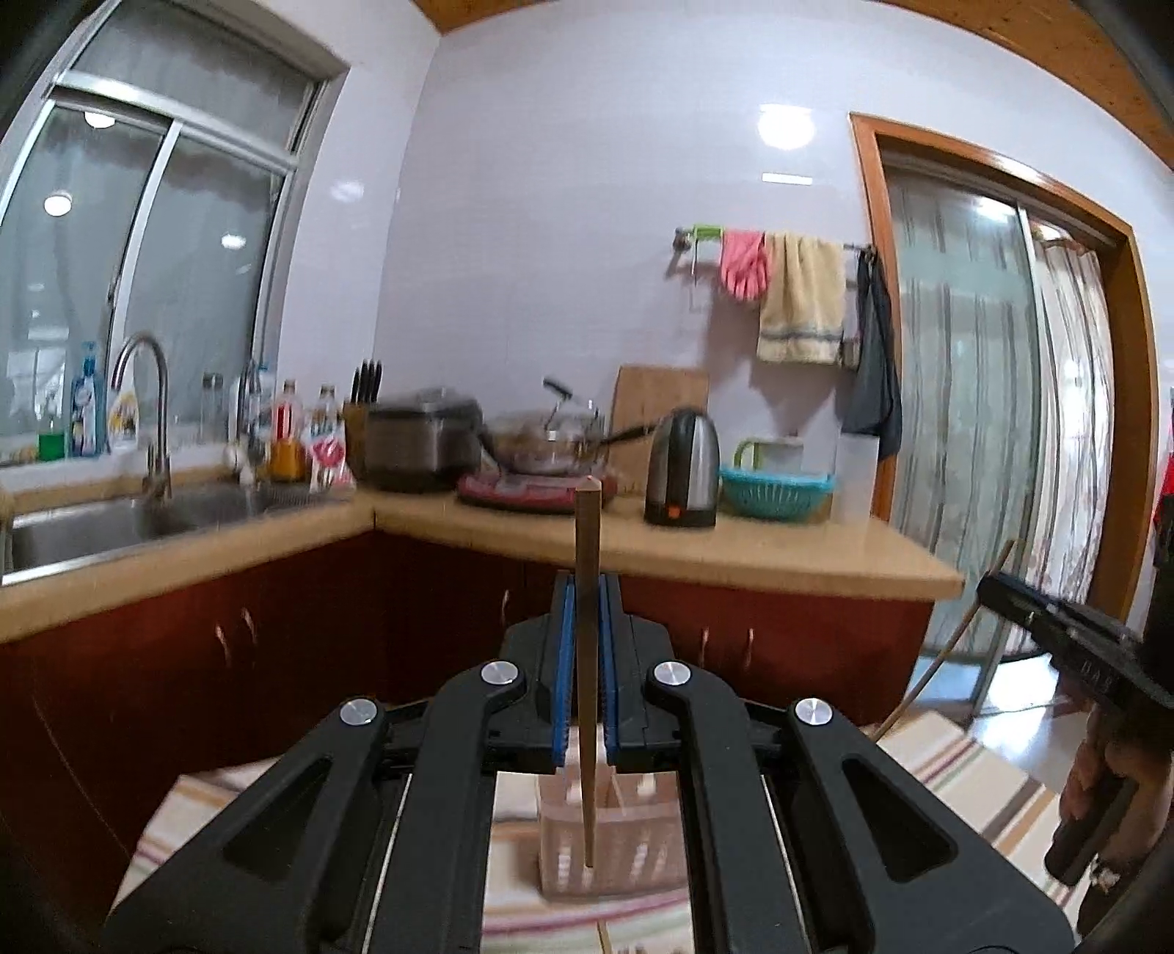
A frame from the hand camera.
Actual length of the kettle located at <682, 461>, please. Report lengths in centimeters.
23 cm
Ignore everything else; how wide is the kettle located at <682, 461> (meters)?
0.14 m
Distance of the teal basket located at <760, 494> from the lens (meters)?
0.94 m
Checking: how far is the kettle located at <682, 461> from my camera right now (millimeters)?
836 mm
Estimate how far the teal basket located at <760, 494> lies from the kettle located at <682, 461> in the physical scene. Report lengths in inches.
9 in
